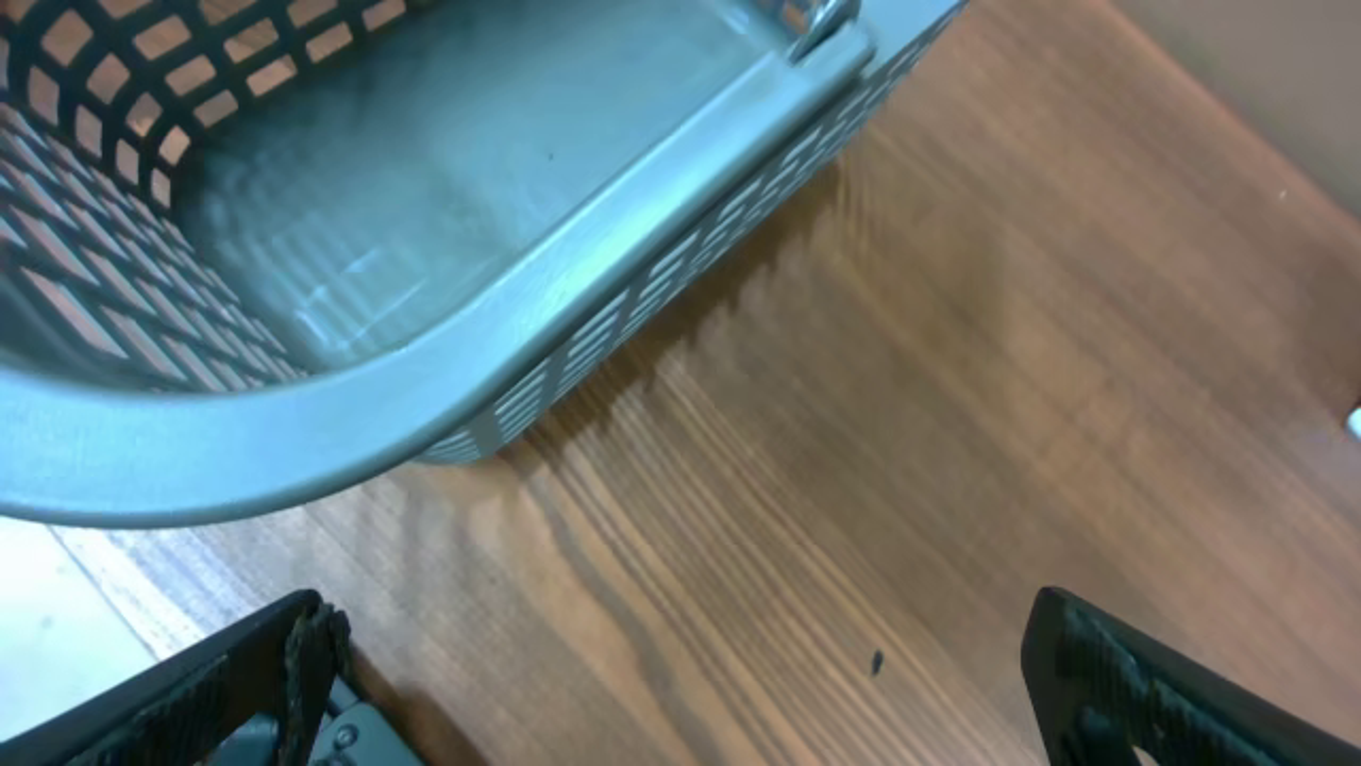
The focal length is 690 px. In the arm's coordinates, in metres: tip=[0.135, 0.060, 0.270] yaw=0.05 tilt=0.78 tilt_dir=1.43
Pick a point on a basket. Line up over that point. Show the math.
Basket: pixel (362, 203)
Going straight down, the gripper lands at: (582, 609)
Offset right in the image: about -0.134 m
Offset up in the image: about 0.215 m
Image right, in the arm's axes = (cos(yaw), sin(yaw)) = (cos(0.05), sin(0.05)) = (0.999, 0.050)
Image up, in the arm's axes = (-sin(yaw), cos(yaw)) = (-0.050, 0.999)
Move = offset right * image right + offset up * image up = -0.134 * (0.999, 0.050) + 0.215 * (-0.050, 0.999) = (-0.145, 0.208) m
Goal = tip + move = (0.135, 0.060) + (-0.145, 0.208) = (-0.010, 0.268) m
Length of the move = sqrt((-0.145)^2 + 0.208^2) = 0.254 m
Already lined up (within 0.02 m)? 0.254 >= 0.02, so no
